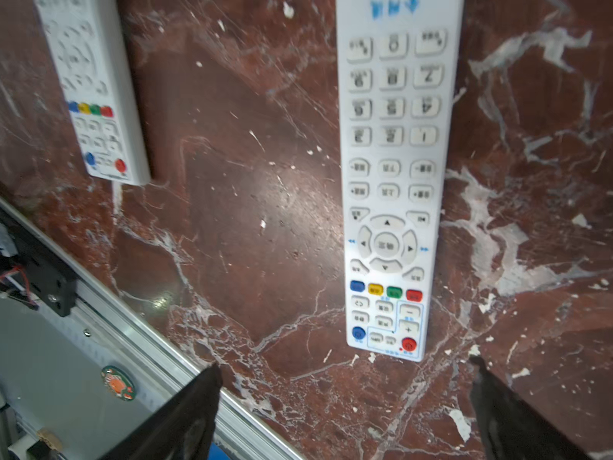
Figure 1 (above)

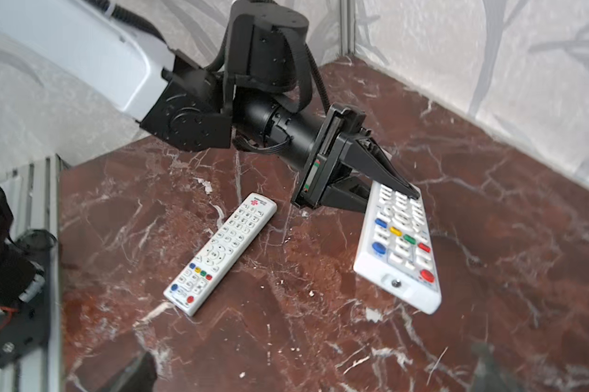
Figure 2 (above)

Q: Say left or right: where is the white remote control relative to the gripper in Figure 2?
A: right
